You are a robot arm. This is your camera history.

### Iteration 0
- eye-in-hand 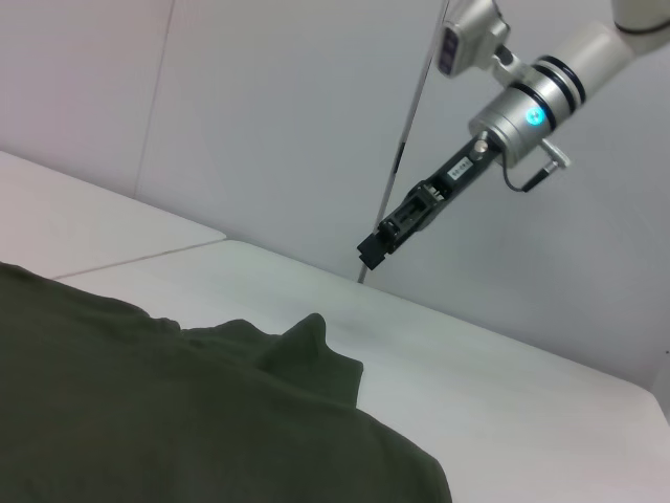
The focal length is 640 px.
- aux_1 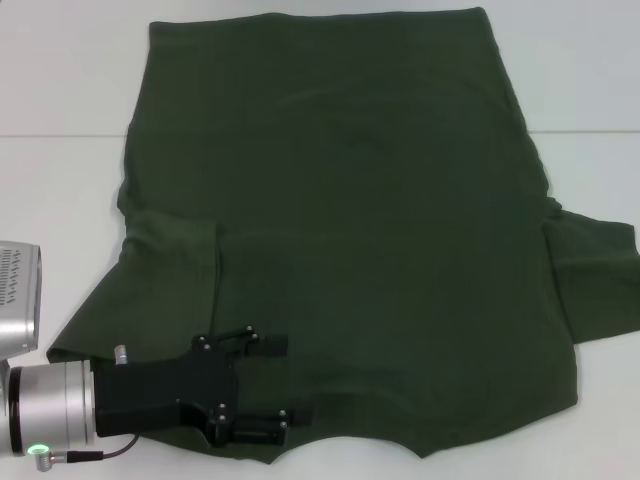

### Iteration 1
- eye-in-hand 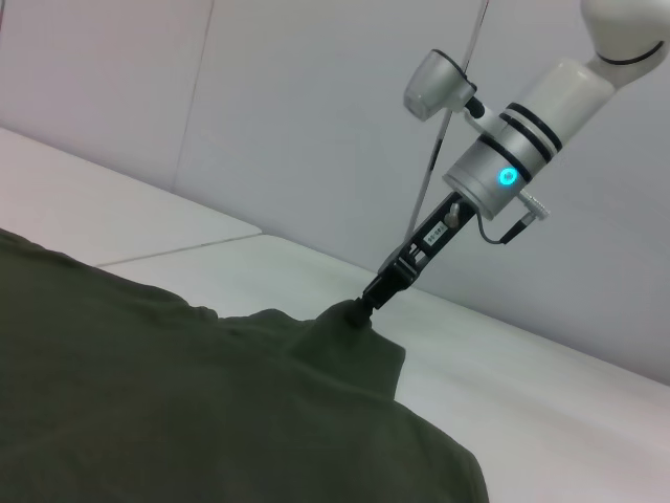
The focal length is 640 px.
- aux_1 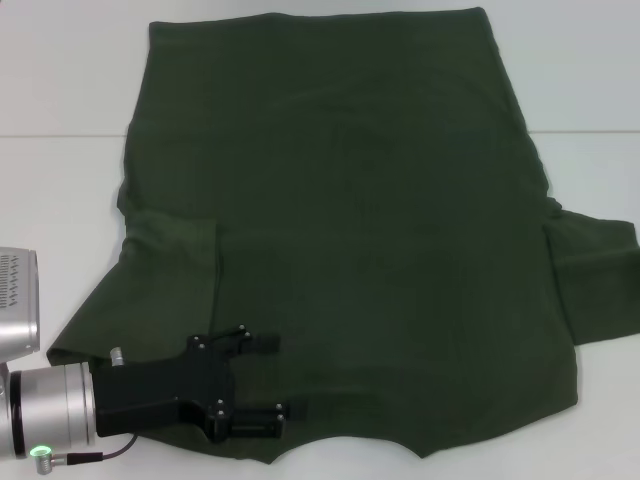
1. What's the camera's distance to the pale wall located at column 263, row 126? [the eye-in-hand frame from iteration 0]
842 millimeters
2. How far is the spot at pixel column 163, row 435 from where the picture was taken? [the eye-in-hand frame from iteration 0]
376 millimeters
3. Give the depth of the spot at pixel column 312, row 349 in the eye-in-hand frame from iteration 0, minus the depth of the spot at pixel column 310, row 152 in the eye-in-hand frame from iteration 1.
-308 millimeters
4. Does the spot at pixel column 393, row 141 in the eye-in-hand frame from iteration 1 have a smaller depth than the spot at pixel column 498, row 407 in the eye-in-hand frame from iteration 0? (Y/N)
N
